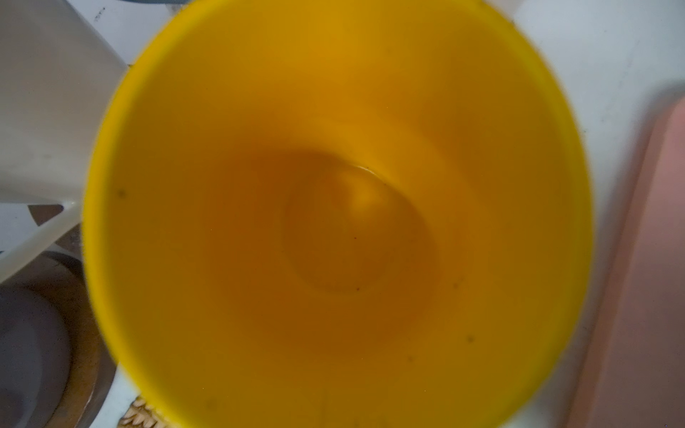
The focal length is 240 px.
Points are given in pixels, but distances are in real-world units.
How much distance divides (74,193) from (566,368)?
242mm

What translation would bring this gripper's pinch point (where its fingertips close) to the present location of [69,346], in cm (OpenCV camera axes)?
(-13.5, 1.4, 2.6)

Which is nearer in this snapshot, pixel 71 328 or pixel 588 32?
pixel 71 328

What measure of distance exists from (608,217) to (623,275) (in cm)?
3.1

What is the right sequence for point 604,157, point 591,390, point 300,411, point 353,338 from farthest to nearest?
point 604,157
point 591,390
point 353,338
point 300,411

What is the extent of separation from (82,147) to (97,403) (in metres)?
0.123

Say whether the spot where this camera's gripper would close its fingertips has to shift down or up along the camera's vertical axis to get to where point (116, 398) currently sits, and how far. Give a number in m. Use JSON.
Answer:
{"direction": "down", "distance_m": 0.043}

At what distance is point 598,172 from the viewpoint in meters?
0.141

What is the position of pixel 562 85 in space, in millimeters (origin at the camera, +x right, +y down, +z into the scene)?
(140, -74, 152)

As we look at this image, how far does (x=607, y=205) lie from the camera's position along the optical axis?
13.8 centimetres

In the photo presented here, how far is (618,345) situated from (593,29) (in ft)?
0.596

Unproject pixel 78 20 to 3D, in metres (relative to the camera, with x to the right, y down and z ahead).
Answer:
(-0.091, -0.062, 0.083)

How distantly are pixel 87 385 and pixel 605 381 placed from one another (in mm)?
260

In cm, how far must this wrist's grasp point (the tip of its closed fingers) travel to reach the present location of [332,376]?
4.2

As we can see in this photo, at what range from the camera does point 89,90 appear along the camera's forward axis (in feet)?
0.279

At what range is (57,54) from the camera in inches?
2.90

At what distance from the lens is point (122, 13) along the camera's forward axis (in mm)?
169

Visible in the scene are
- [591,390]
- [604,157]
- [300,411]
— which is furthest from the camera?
[604,157]

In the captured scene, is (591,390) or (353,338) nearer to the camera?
(353,338)

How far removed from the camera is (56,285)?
12.6 centimetres

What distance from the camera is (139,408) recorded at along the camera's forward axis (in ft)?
0.400

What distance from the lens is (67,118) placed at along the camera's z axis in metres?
0.080

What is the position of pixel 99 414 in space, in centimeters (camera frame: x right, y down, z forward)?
(-12.7, 10.0, 12.5)

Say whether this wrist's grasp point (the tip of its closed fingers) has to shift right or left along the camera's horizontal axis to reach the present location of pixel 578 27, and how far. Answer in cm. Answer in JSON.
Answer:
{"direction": "right", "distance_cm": 15.8}

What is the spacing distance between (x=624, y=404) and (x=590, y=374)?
0.023m

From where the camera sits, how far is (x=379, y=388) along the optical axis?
0.162ft

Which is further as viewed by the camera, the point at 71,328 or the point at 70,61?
the point at 71,328
